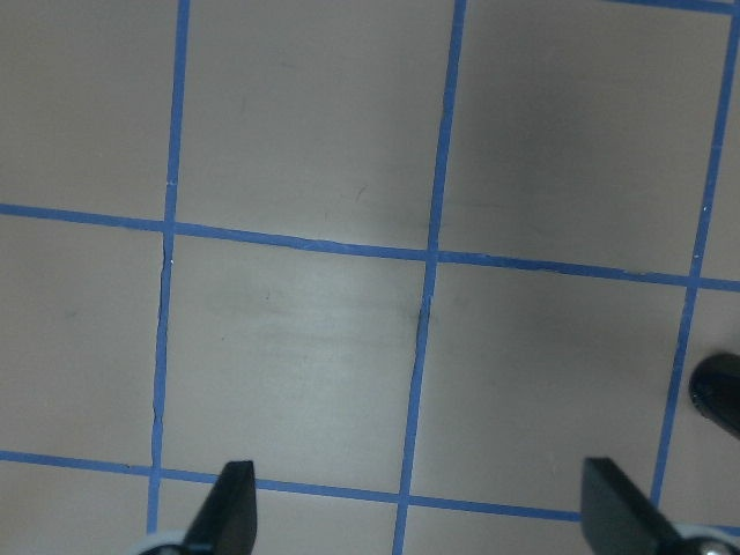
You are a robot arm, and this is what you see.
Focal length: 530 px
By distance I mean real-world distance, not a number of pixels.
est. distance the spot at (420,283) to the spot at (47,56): 388 mm.
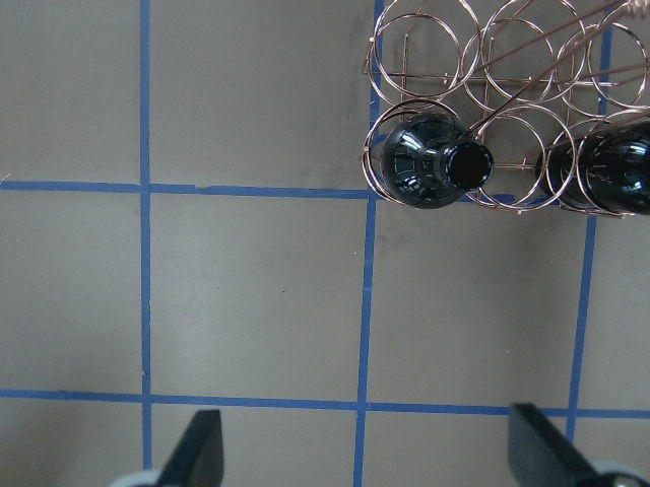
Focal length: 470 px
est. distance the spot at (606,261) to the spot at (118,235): 535 mm.
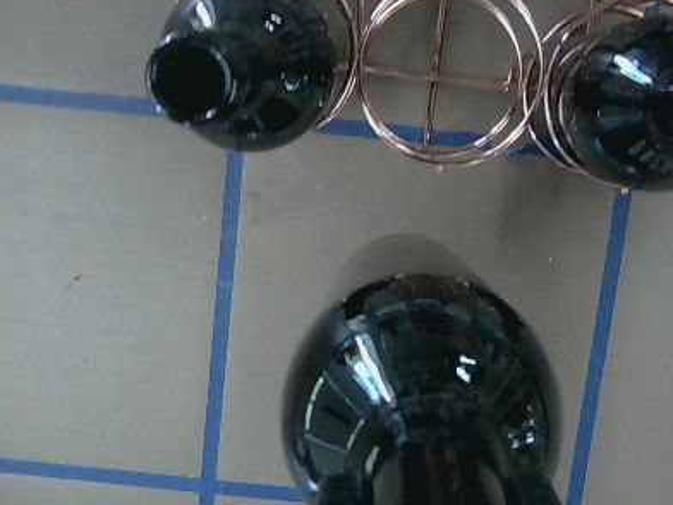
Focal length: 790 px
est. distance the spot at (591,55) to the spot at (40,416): 407 mm.
